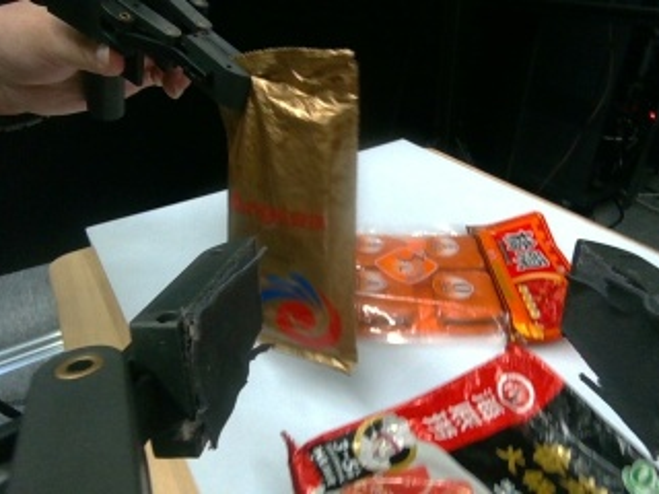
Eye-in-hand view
Of the orange-red snack packet at x=447, y=278 and the gold-brown foil packet at x=293, y=206, the camera is closer to the gold-brown foil packet.
In the depth comparison of the spot at pixel x=27, y=42 and the spot at pixel x=641, y=21, the closer one is the spot at pixel x=27, y=42.
Of the red-and-black food packet at x=468, y=441 and the spot at pixel x=507, y=307, the one nearer the lens is the red-and-black food packet at x=468, y=441.
